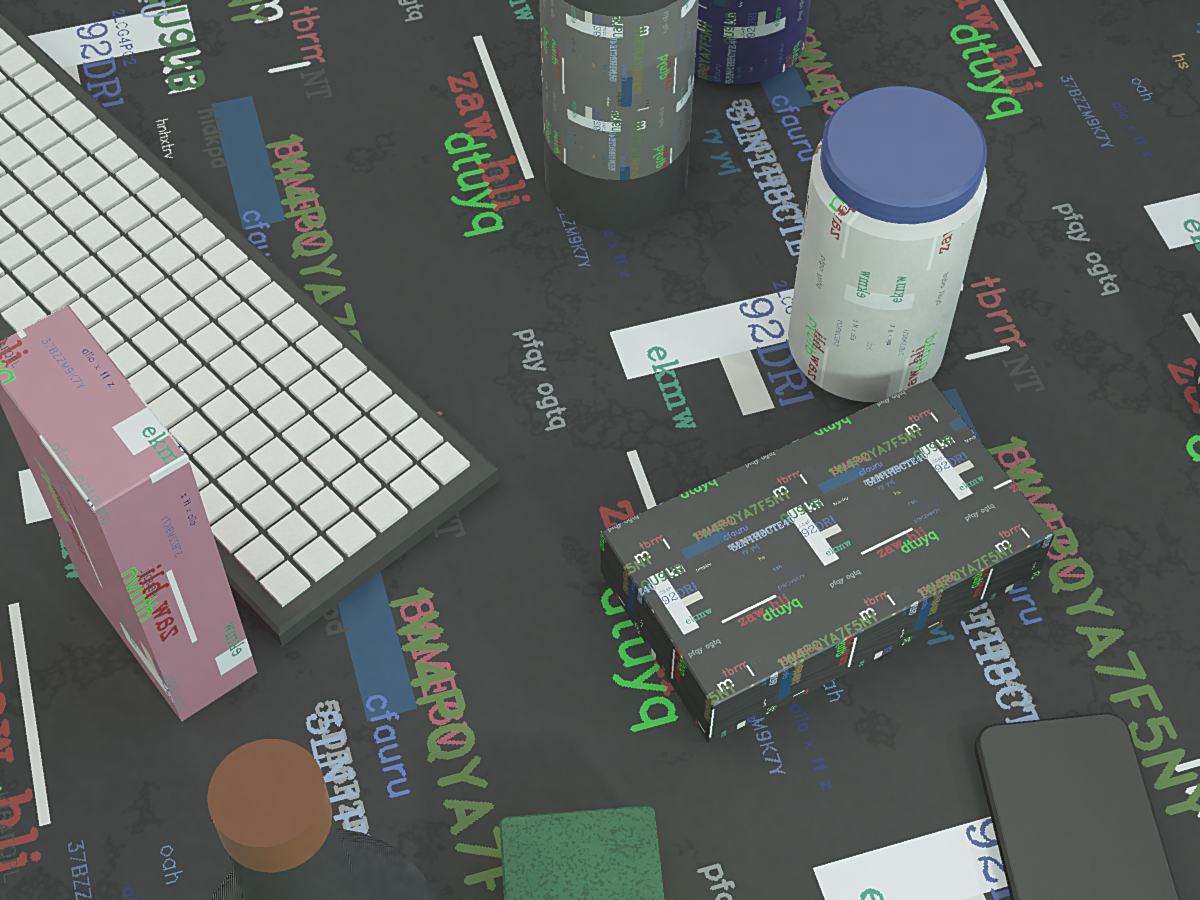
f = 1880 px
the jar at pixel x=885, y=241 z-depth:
817 mm
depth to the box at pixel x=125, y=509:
691 mm
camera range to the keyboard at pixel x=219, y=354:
920 mm
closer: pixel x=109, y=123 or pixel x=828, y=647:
Pixel x=828, y=647
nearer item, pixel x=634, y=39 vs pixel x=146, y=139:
Pixel x=634, y=39
